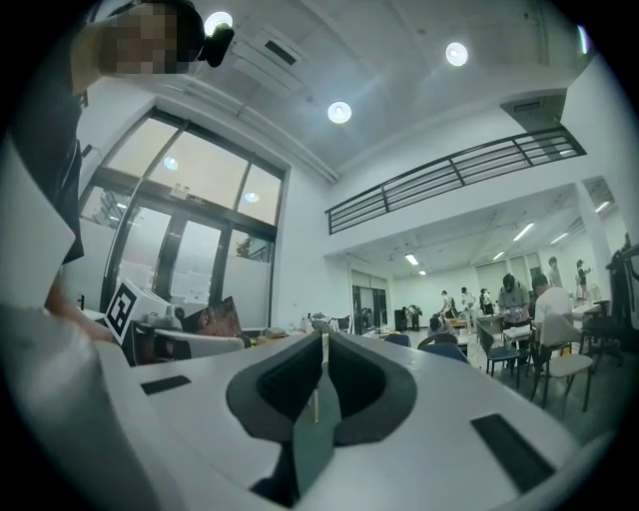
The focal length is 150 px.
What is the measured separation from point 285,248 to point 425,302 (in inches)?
267.84

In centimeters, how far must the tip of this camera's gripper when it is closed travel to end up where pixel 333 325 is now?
290.7

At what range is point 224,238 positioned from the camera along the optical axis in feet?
8.43

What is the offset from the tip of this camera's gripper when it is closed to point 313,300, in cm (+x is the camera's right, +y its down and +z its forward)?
(-18.6, 97.6, 333.1)

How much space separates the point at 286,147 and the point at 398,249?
4.39 m

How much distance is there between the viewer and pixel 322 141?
12.027 feet

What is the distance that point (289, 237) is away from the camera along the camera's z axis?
327.2cm

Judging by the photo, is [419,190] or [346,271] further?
[346,271]

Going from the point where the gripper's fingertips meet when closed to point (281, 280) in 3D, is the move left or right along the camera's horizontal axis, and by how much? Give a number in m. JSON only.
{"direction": "left", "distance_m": 0.789}

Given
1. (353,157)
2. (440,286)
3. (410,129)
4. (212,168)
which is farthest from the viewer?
(440,286)

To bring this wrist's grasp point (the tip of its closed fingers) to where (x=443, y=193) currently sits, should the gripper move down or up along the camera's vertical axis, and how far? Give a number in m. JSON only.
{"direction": "up", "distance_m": 1.250}

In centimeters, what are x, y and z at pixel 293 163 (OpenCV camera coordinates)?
(-81.4, -270.5, 390.8)

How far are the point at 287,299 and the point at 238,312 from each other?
38.15 inches

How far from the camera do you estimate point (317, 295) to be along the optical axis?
3571 millimetres

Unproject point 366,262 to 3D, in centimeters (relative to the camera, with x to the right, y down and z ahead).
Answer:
(173.8, 23.4, 561.0)

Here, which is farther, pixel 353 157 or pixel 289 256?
pixel 353 157

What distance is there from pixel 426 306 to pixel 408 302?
879 mm

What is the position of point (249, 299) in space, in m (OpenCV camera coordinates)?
(-1.399, 0.836, 2.710)

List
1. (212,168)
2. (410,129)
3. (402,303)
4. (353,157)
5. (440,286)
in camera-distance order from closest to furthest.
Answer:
(212,168)
(410,129)
(353,157)
(440,286)
(402,303)

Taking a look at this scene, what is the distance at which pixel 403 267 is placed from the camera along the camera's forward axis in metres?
6.05

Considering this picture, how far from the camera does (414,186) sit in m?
2.82

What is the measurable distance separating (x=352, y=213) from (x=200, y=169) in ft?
12.24

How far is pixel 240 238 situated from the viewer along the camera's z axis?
2843 millimetres

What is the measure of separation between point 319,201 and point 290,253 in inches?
79.45

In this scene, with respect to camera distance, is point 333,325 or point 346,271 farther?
point 346,271

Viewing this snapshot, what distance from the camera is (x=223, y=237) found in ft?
8.41

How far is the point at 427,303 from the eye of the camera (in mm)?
6026
